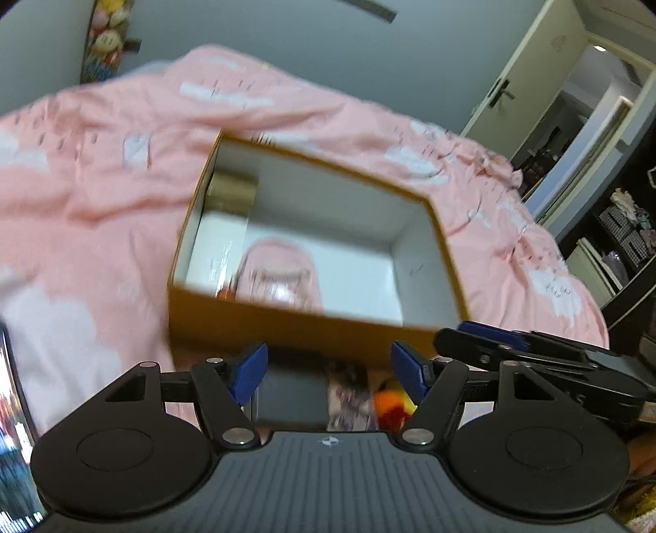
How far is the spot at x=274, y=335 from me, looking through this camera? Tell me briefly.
24.1 cm.
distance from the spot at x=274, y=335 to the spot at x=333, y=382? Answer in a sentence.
I'd say 9.4 cm.
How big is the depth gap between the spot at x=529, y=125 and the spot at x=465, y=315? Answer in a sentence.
The spot at x=529, y=125 sits 157.6 cm further back.
